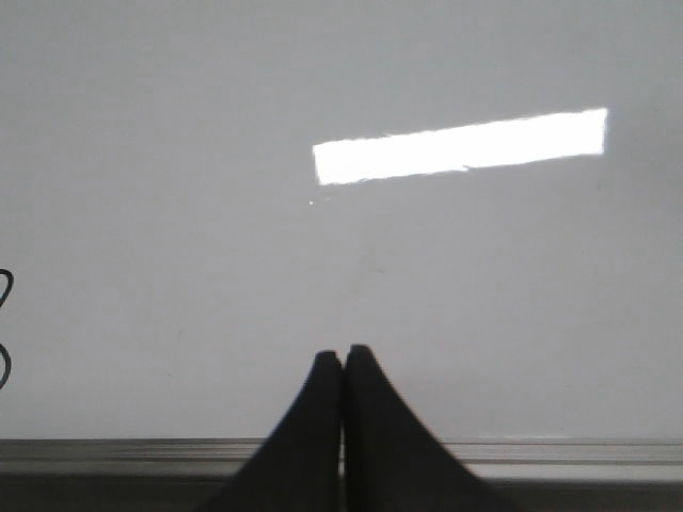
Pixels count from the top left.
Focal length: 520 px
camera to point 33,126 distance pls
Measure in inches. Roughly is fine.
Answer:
Maybe 14 inches.
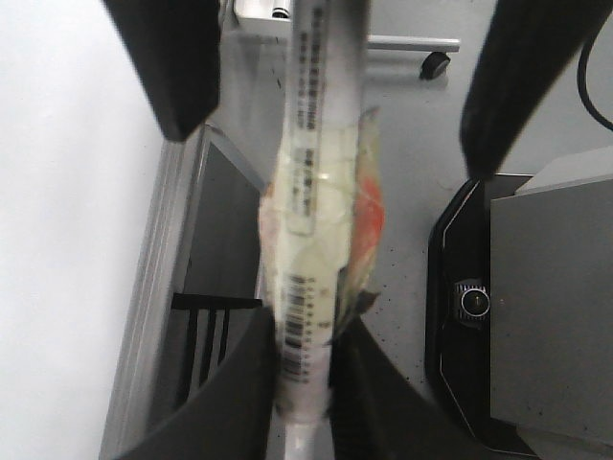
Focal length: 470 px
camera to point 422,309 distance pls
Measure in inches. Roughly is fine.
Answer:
Maybe 40 inches.
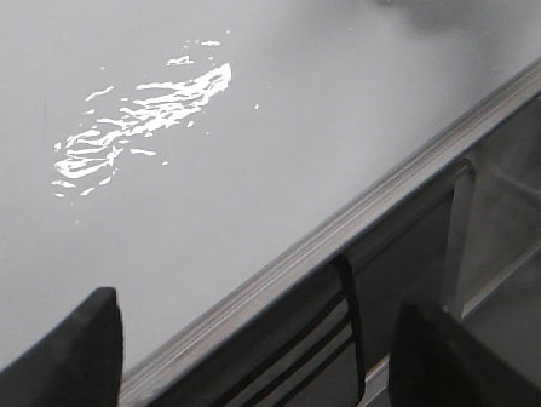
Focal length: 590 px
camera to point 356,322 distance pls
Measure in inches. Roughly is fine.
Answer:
Maybe 20 inches.
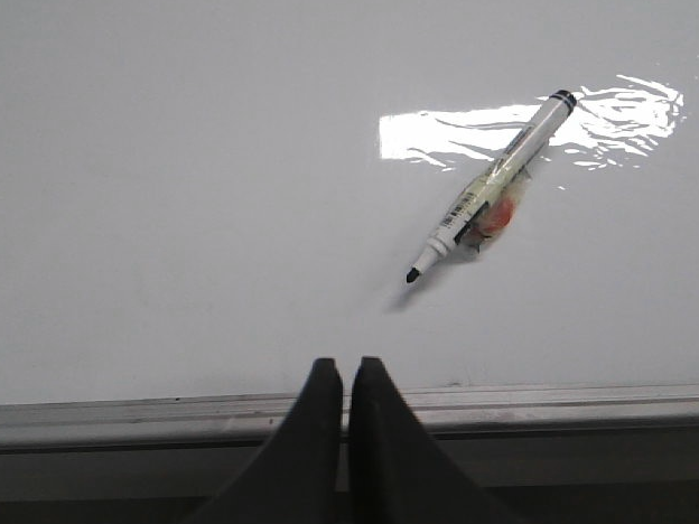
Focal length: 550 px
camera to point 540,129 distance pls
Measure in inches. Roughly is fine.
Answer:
Maybe 12 inches.
